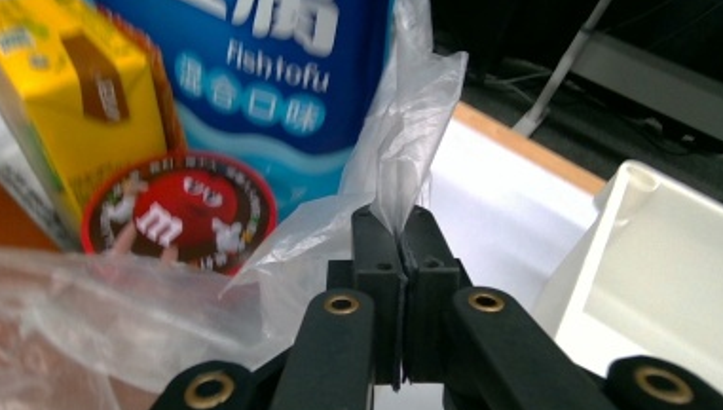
If you stretched a string from the surface at (412, 344) straight to the surface at (611, 57), how long would it be? Round it. Answer in a sentence.
Answer: The distance is about 1.6 metres.
How far is the surface at (617, 16) from where the picture was taken? Round it. Tell me briefly.
Answer: 1.4 metres, roughly.
Which one is closer up, the surface at (124, 99) or the surface at (412, 344)? Answer in a sentence.
Answer: The surface at (412, 344) is closer.
Depth of the surface at (611, 57) from the viewer? Round it. Answer in a sentence.
Answer: It's roughly 1.4 metres from the lens.
Guess how far the surface at (507, 38) is from the lens. Round it. Answer in a sentence.
Answer: That's 1.5 metres.
From the viewpoint of this shot, is the surface at (148, 126) under 0.2 metres away?
Answer: yes
What's the camera's distance to the surface at (501, 73)? Round it. Tell me briefly.
Answer: 1.8 metres from the camera.
